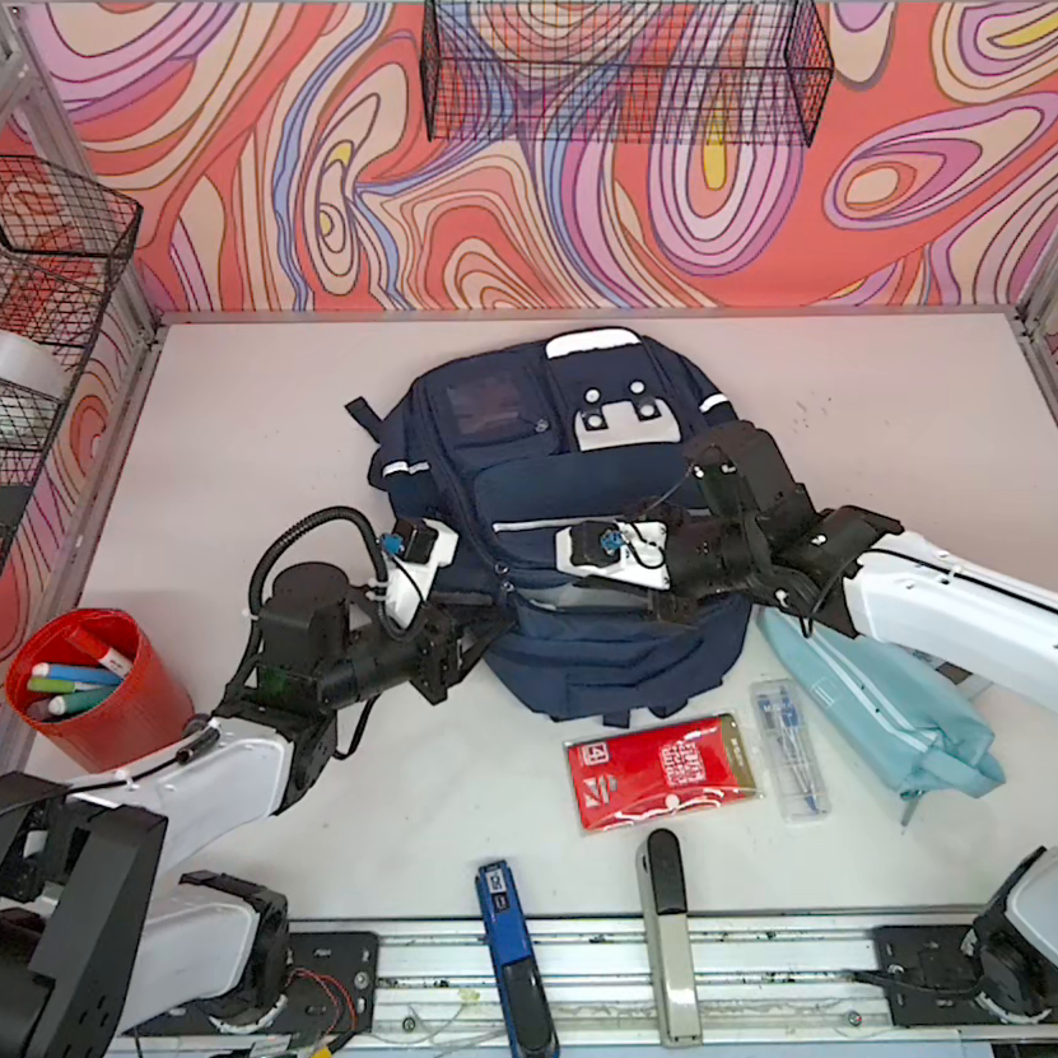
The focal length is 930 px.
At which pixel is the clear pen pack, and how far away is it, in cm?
(781, 714), 88.5 cm
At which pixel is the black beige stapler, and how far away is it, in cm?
(669, 888), 74.8 cm
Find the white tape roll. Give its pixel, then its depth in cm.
(40, 362), 75.8 cm
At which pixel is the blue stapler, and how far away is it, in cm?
(521, 979), 72.7 cm
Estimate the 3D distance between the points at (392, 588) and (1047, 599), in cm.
47.1
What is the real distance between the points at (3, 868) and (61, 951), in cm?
5.1
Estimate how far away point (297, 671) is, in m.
0.683
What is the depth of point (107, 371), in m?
1.191
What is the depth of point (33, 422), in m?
0.749
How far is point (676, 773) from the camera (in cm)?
85.0
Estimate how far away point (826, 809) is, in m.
0.834
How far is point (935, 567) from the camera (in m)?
0.582
